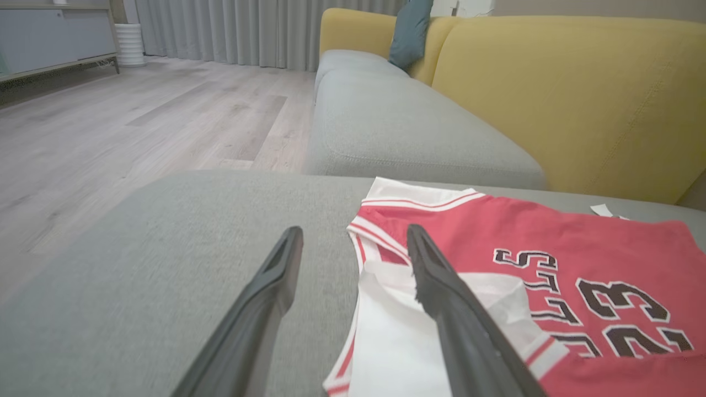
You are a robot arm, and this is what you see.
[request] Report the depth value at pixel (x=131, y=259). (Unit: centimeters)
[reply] 23.0 cm, roughly.
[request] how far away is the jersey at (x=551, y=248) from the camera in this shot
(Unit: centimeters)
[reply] It's about 27.9 cm away.
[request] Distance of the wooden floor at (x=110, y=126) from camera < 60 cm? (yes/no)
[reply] no
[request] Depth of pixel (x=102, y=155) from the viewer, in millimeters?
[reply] Close to 1078 mm.
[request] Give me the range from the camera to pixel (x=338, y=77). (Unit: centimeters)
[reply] It's roughly 116.7 cm from the lens.
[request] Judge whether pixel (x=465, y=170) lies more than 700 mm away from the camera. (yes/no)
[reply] no
